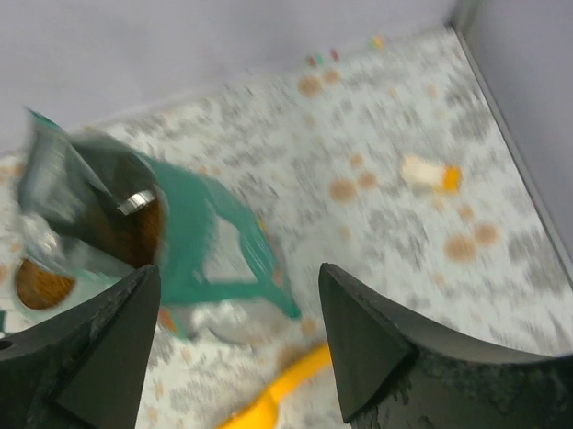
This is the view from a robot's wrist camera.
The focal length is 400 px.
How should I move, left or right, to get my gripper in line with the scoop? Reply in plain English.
Looks like right.
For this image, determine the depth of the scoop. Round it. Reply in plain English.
Depth: 49 cm.
